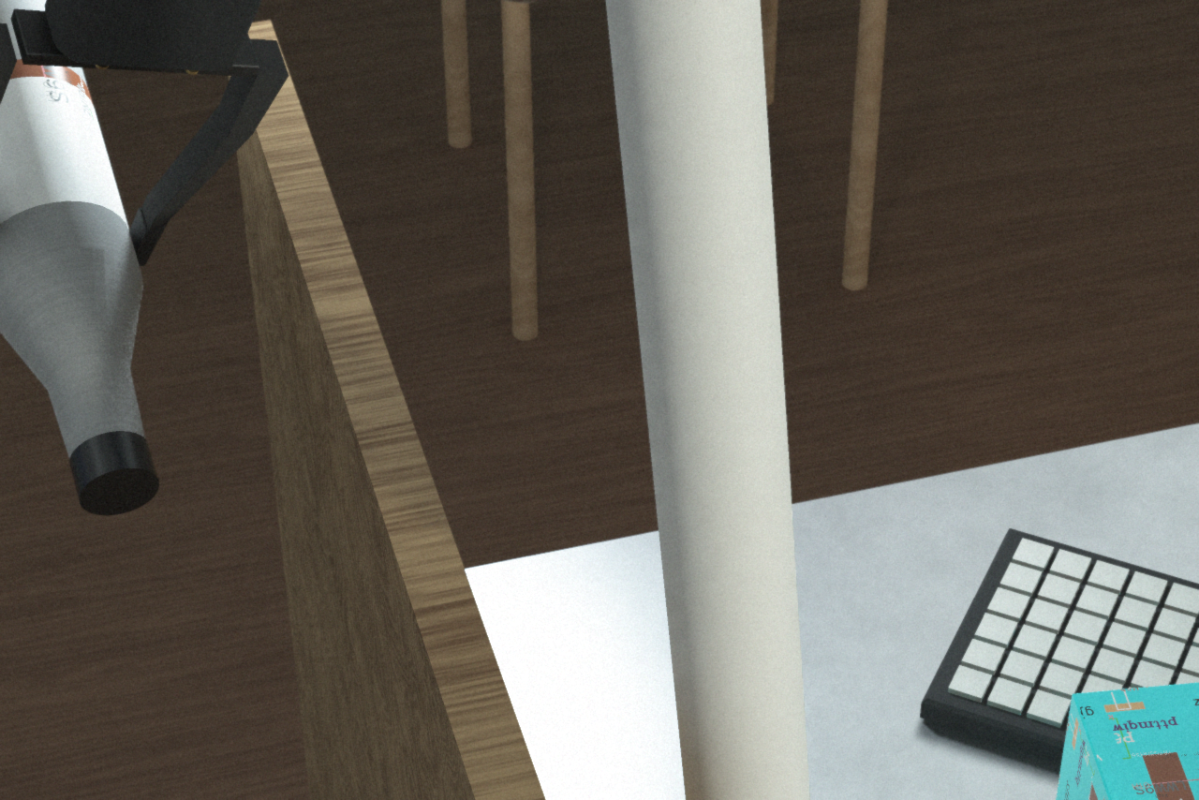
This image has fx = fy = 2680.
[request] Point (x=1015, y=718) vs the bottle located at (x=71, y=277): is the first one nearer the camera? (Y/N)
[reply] N.
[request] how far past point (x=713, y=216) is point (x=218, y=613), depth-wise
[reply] Looks like 1.93 m.
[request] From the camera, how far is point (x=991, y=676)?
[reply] Approximately 1.25 m.
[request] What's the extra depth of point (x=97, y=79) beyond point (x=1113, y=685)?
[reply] I'd say 2.12 m.
